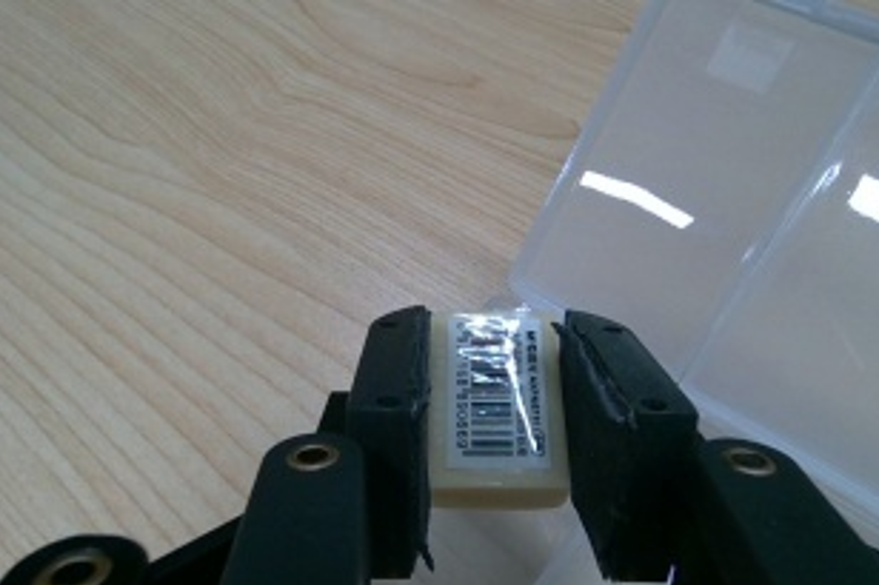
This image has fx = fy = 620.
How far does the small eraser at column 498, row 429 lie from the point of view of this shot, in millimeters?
95 millimeters
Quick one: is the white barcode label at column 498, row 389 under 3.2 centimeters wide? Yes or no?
Yes
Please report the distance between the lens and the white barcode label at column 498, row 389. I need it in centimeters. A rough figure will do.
10 centimeters
